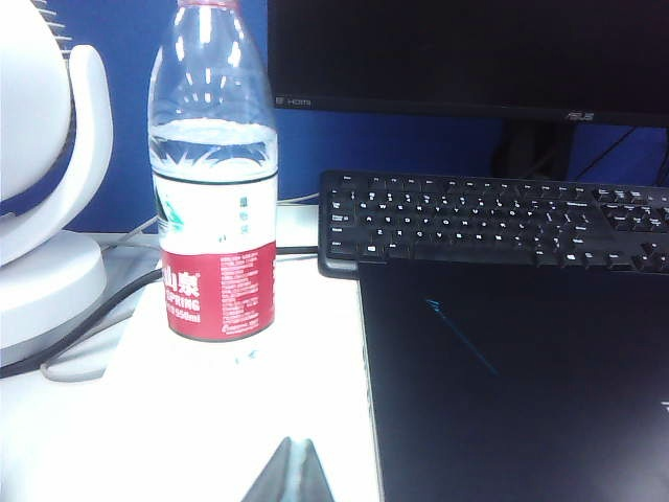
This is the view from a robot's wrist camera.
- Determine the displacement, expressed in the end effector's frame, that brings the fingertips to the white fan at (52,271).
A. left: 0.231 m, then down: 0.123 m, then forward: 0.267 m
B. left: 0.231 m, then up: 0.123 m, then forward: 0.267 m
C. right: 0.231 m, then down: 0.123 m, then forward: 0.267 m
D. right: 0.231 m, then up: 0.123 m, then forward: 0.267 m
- A. left: 0.231 m, then down: 0.123 m, then forward: 0.267 m
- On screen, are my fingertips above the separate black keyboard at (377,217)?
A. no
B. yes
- A. no
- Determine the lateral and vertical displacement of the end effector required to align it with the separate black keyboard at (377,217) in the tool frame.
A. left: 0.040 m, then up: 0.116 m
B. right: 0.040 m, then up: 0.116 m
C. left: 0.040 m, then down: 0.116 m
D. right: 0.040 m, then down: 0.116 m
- D. right: 0.040 m, then down: 0.116 m
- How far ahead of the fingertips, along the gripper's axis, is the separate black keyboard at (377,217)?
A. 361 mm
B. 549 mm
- A. 361 mm
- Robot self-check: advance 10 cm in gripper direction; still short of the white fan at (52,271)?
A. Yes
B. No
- A. Yes
